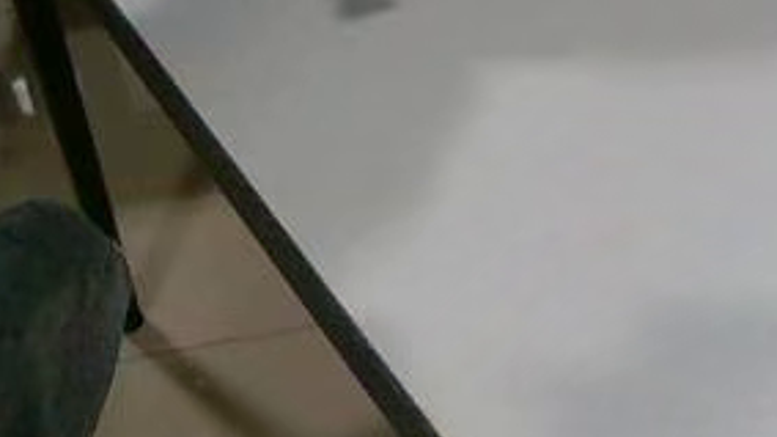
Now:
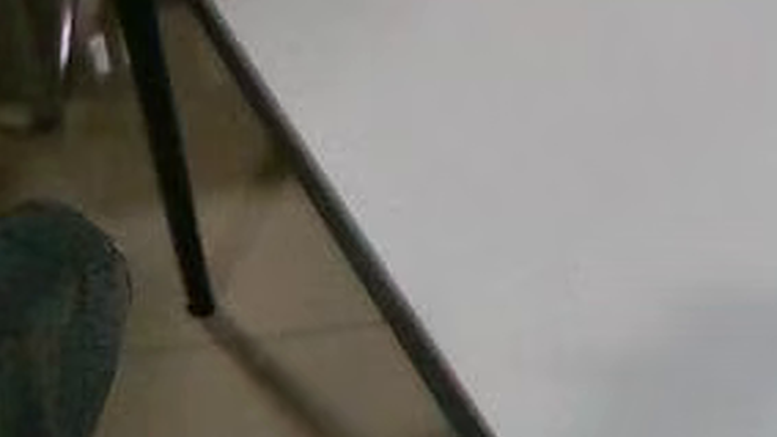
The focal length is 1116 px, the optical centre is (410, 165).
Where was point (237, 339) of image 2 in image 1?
[166, 351]
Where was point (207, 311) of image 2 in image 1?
[135, 326]
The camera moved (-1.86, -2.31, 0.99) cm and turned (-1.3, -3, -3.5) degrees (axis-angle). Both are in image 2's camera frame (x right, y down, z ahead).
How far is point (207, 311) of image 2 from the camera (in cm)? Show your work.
Match in image 1: (135, 326)
Lens distortion: small
Without the rotation = (135, 326) rotated by (1.3, 3, 3.5) degrees = (189, 283)
Shift in y = 283 - 311 = -28 px
Pixels from centre = 283 - 165 = 118 px
Depth = (focal length * move down - pixels from centre * move ahead) / shift = (1116 * (-2.31) - 118 * 0.99) / (-28) = (-2577.96 - 116.82) / (-28) = -2694.78 / (-28) = 96.2 cm
